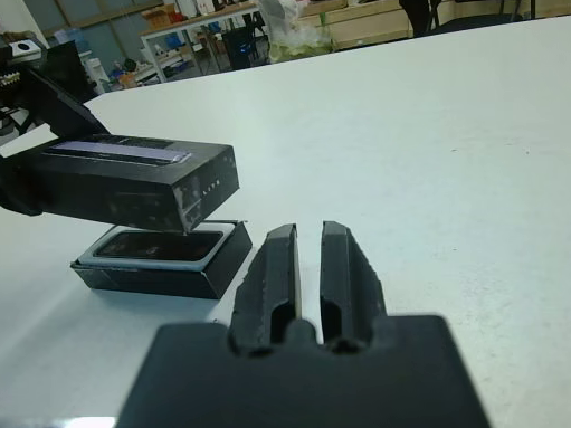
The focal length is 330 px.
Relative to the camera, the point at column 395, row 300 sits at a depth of 15.9 centimeters.
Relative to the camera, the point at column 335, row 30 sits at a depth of 237.0 centimeters.
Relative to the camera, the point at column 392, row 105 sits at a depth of 36.8 centimeters.
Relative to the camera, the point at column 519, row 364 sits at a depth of 11.8 centimeters.
